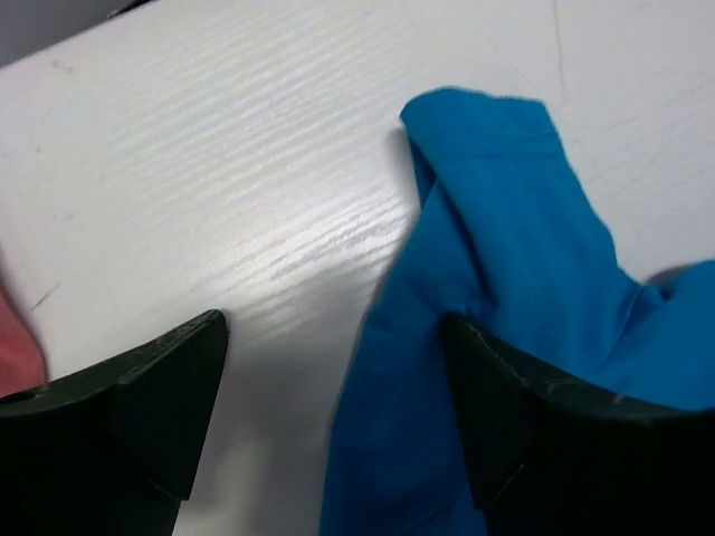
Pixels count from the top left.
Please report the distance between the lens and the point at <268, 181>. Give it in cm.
15.6
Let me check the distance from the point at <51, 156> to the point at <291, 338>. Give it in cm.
10.7
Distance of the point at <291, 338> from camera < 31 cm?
Yep
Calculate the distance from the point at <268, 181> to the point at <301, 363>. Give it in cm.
6.5
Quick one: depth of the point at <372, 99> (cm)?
15.9
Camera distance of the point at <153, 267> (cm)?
15.3
